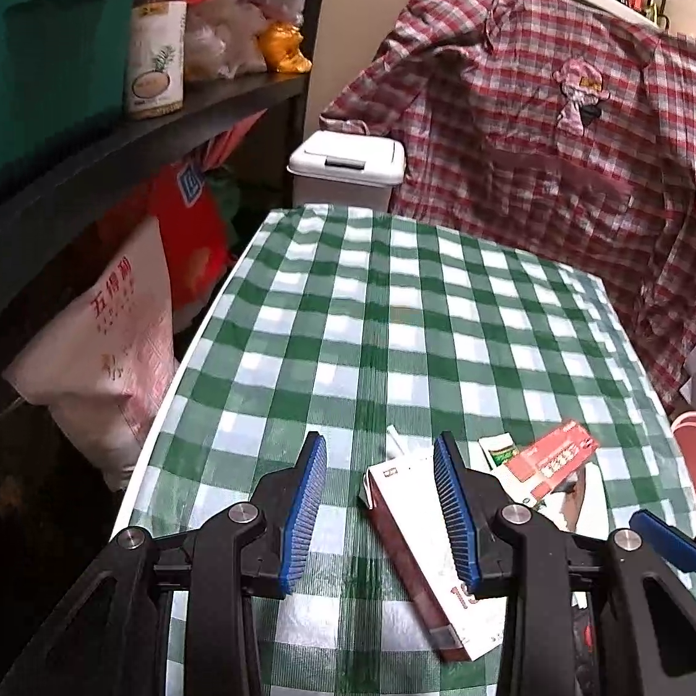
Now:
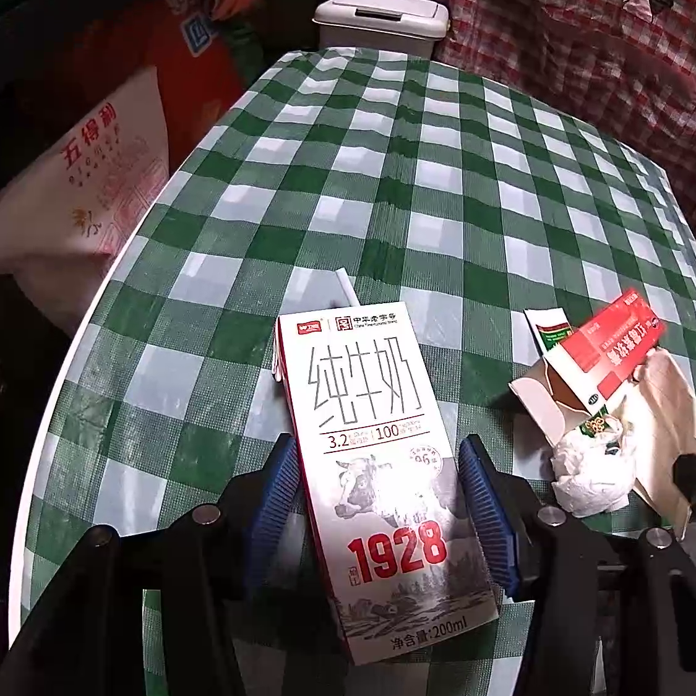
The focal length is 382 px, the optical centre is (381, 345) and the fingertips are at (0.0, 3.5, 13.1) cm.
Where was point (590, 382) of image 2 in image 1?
[525, 489]
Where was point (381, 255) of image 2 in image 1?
[369, 411]
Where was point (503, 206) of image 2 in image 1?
[458, 356]
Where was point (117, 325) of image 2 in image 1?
[174, 468]
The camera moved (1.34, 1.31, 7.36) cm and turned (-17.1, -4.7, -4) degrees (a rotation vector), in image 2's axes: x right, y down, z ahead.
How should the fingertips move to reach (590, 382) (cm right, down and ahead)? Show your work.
In image 1: (525, 489)
Lens distortion: too large to triangulate
Depth: about 14.3 cm
Right of the camera: about 8.8 cm
Down from the camera: about 1.5 cm
From the fingertips = (right, down, depth) - fingertips = (8.8, 1.5, 14.3) - (0.0, 3.5, 13.1) = (8.8, -2.0, 1.2) cm
Between the fingers? no
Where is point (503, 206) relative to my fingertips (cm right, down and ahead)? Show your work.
In image 1: (458, 356)
Lens distortion: too large to triangulate
Depth: about 23.5 cm
Right of the camera: about 8.2 cm
Down from the camera: about -9.4 cm
From the fingertips = (right, down, depth) - fingertips = (8.2, -9.4, 23.5) - (0.0, 3.5, 13.1) = (8.2, -12.9, 10.4) cm
Between the fingers? no
